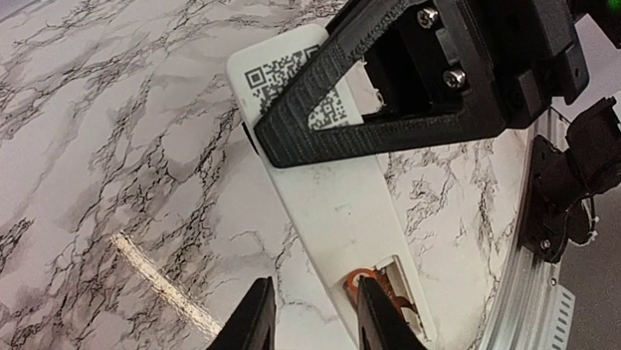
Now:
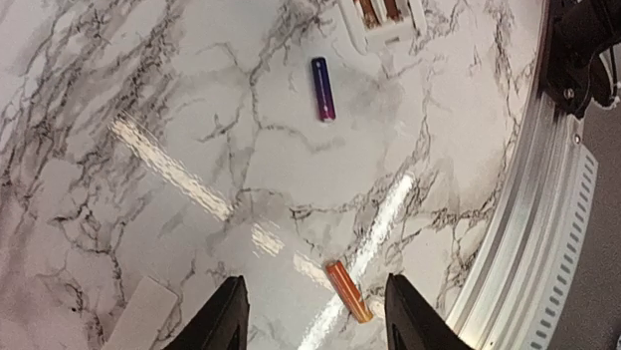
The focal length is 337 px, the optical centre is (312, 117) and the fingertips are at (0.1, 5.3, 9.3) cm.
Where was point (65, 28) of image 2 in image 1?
[112, 197]
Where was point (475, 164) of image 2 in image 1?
[459, 321]
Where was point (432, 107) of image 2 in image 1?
[423, 278]
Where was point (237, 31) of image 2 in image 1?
[264, 221]
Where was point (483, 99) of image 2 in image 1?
[466, 264]
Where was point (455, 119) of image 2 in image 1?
[442, 286]
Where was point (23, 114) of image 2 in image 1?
[74, 267]
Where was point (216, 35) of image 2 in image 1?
[247, 223]
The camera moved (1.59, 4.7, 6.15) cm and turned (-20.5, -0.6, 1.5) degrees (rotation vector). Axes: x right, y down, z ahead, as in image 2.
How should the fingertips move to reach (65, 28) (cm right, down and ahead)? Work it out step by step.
Match in image 1: (112, 197)
Lens distortion: too large to triangulate
Depth by eye ≈ 19.9 cm
Right of the camera ≈ -18.5 cm
Down from the camera ≈ -6.7 cm
From the fingertips = (right, down, depth) - fingertips = (-18.5, -6.7, 19.9) - (0.1, 5.3, 9.3) = (-18.6, -12.0, 10.6) cm
Between the fingers? no
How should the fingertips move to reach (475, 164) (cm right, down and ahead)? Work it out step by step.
Match in image 1: (459, 321)
Lens distortion: too large to triangulate
Depth by eye ≈ 23.5 cm
Right of the camera ≈ 12.4 cm
Down from the camera ≈ 3.5 cm
From the fingertips = (right, down, depth) - fingertips = (12.4, 3.5, 23.5) - (0.1, 5.3, 9.3) = (12.3, -1.8, 14.2) cm
Between the fingers? no
